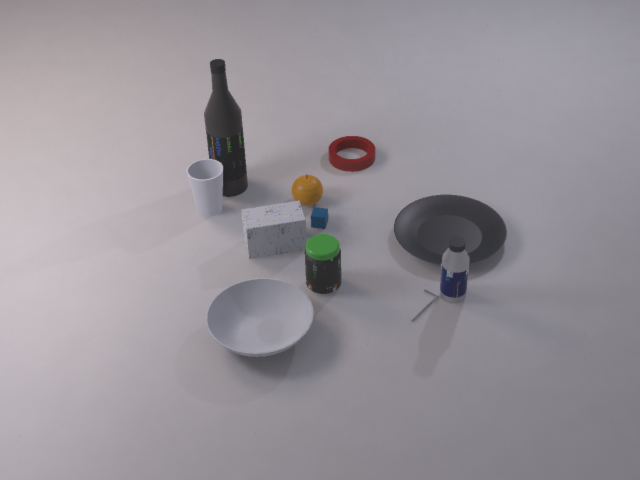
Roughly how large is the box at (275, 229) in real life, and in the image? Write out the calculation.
Physical span ≈ 12.0 cm
Opposite edges: (244, 234), (305, 225)
Apparent span = sqrt((305 - 244)^2 + (234 - 225)^2) = 62 px
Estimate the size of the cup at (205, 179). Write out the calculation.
Physical span ≈ 11.5 cm
Opposite edges: (205, 159), (205, 215)
Apparent span = 215 - 159 = 56 px
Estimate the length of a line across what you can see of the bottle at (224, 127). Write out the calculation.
Physical span ≈ 7.3 cm
Opposite edges: (206, 129), (242, 126)
Apparent span = sqrt((242 - 206)^2 + (129 - 126)^2) = 36 px
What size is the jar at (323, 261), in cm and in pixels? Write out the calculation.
Physical span ≈ 11.1 cm
Opposite edges: (323, 234), (323, 293)
Apparent span = 293 - 234 = 59 px
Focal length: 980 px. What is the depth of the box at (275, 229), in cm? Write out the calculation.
Depth = focal length * physical span / apparent span = 980 * 12.0 / 62 = 189.7 cm
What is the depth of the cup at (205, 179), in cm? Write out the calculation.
Depth = focal length * physical span / apparent span = 980 * 11.5 / 56 = 201.2 cm
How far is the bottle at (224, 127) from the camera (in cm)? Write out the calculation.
Depth = focal length * physical span / apparent span = 980 * 7.3 / 36 = 198.7 cm
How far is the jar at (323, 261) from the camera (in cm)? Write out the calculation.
Depth = focal length * physical span / apparent span = 980 * 11.1 / 59 = 184.4 cm
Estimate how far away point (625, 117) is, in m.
2.268
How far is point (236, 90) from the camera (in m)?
2.402
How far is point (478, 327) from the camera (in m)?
1.760
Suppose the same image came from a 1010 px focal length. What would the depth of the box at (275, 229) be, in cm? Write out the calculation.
Depth = focal length * physical span / apparent span = 1010 * 12.0 / 62 = 195.5 cm
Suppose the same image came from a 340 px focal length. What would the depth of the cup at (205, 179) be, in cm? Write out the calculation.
Depth = focal length * physical span / apparent span = 340 * 11.5 / 56 = 69.8 cm
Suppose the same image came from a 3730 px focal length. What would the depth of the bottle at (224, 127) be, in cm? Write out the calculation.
Depth = focal length * physical span / apparent span = 3730 * 7.3 / 36 = 756.4 cm
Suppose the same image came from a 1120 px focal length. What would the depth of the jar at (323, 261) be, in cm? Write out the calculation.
Depth = focal length * physical span / apparent span = 1120 * 11.1 / 59 = 210.7 cm
